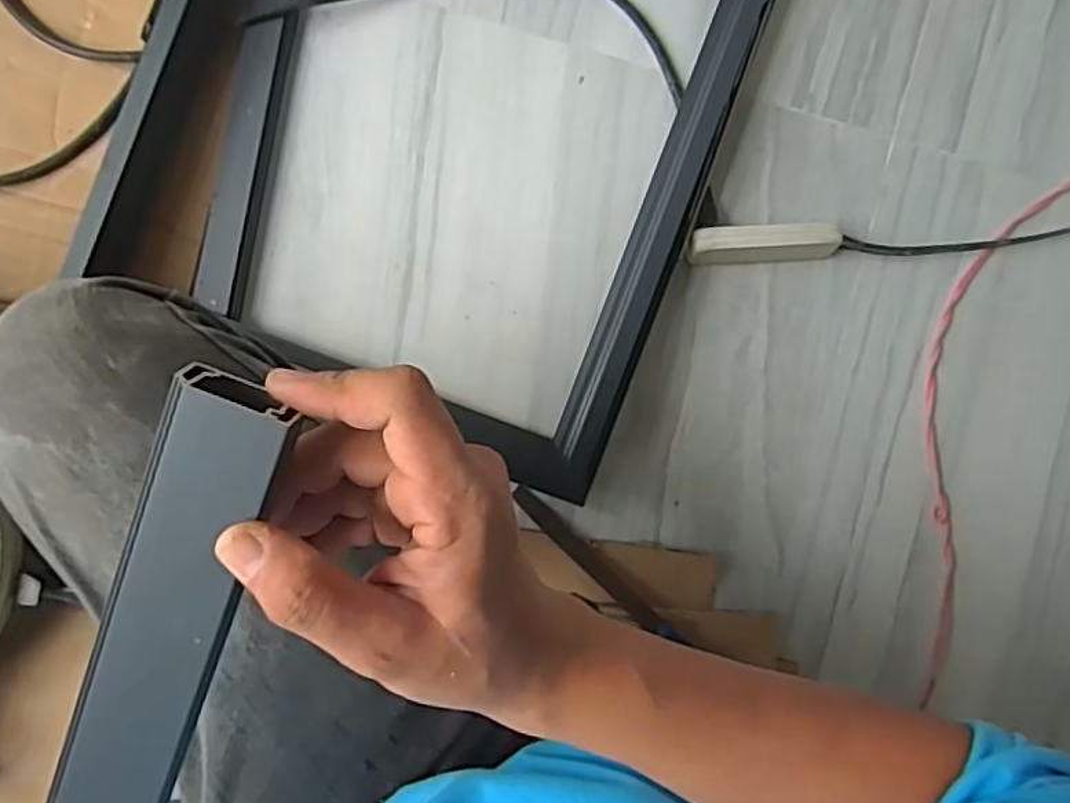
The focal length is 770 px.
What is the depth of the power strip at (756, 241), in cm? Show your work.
Edges: (689, 246), (842, 241)
Real span ≈ 15.0 cm
Span in the image = √((842 − 689)² + (246 − 241)²) = 153 px
Depth = focal length × real span ÷ span in the image = 770 × 15.0 ÷ 153 = 75.5 cm
